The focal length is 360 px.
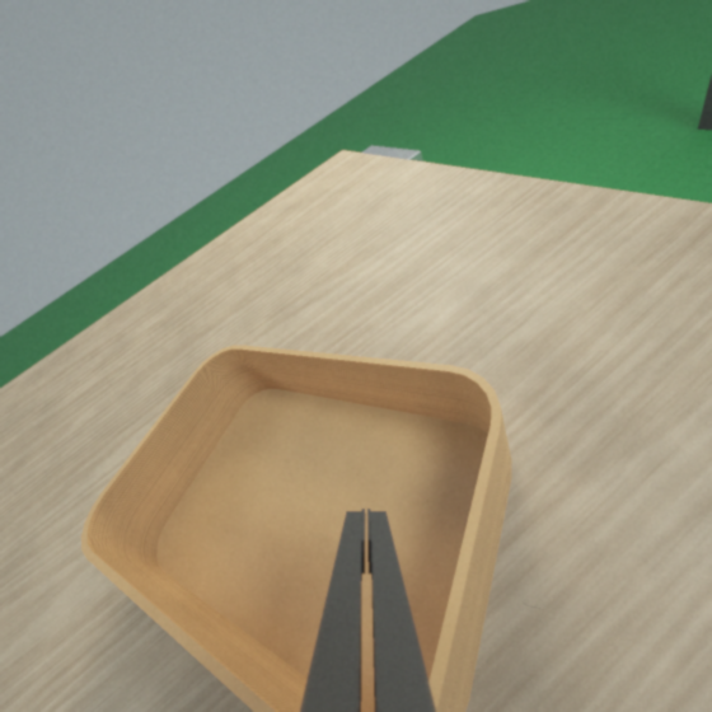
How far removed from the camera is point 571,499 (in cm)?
18.0

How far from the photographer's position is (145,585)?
19.2cm

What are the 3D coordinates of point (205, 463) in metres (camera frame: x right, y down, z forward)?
(-0.123, 0.088, 0.292)

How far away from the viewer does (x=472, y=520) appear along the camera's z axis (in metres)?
0.138

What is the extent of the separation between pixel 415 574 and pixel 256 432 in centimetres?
16.3

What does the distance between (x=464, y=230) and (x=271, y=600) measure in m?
0.347

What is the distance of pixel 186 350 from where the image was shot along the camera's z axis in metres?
0.428

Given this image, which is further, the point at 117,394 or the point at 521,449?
the point at 117,394

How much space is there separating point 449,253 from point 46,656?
0.438 m

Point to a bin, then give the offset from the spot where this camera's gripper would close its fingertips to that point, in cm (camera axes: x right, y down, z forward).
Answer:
(279, 499), offset (-5.6, 3.9, 11.9)

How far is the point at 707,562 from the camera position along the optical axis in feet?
0.485

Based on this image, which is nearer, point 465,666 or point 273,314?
point 465,666

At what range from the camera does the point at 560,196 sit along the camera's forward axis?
33.6 cm

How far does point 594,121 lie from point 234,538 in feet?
8.229

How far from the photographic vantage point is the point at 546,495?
18.6cm

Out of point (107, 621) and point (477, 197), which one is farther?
point (477, 197)

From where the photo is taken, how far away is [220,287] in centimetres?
50.1

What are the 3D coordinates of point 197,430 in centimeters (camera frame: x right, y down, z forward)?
(-12.6, 5.9, 28.4)
